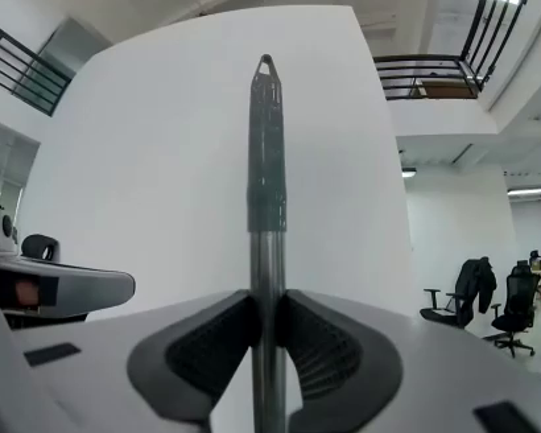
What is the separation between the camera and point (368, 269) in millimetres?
317

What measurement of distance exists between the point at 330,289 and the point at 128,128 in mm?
917

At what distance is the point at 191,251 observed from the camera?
17.51 inches

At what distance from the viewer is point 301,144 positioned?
399mm

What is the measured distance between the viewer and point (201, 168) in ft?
1.577

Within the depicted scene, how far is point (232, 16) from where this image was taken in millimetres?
608

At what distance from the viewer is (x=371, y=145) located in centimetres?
34.9

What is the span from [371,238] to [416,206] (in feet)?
10.116

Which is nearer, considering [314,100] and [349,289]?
[349,289]

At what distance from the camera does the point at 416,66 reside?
1742mm

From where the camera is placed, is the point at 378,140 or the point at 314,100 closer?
the point at 378,140

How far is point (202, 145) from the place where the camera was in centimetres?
49.4

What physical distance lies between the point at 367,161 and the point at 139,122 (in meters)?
0.820

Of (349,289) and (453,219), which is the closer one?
(349,289)

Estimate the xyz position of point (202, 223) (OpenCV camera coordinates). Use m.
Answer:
(-0.157, 0.019, 0.447)

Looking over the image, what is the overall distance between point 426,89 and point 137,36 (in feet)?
9.859

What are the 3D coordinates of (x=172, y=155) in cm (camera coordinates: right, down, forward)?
(-29.3, -17.7, 53.3)
